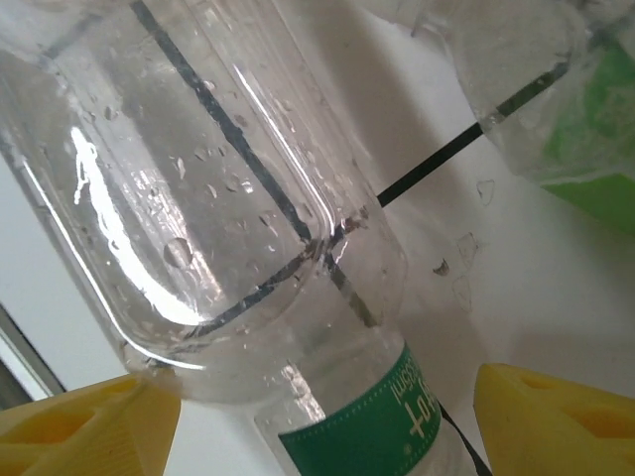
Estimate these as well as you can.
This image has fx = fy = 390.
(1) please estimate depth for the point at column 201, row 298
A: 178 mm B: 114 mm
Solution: B
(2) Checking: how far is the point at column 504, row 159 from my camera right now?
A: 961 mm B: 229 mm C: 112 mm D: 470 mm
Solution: C
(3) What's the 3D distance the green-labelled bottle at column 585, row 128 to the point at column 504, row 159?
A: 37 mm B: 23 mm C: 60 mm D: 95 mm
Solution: B
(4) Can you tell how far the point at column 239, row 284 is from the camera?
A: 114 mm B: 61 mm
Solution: A
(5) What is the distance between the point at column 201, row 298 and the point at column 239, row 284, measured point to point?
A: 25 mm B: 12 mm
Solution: B
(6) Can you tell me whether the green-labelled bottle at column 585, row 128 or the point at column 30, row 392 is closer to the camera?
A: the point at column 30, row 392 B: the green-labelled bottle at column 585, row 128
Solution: B
